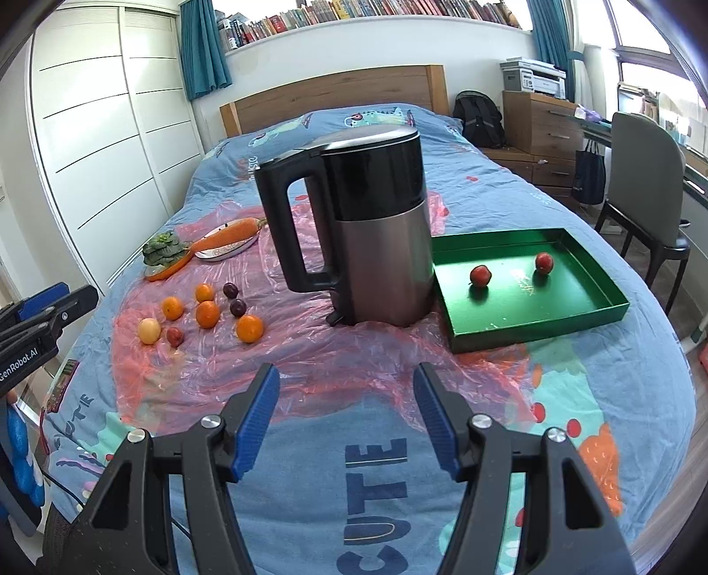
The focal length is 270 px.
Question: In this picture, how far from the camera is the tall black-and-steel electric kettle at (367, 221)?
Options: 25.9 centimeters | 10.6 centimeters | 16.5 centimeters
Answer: 25.9 centimeters

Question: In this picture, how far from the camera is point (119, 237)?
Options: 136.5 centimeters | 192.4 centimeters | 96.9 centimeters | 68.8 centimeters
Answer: 96.9 centimeters

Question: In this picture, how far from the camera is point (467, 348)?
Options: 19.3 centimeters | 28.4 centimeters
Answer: 28.4 centimeters

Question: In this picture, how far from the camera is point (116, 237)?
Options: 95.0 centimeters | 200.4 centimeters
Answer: 95.0 centimeters

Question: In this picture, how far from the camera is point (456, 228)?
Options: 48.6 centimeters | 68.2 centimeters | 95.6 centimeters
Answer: 48.6 centimeters

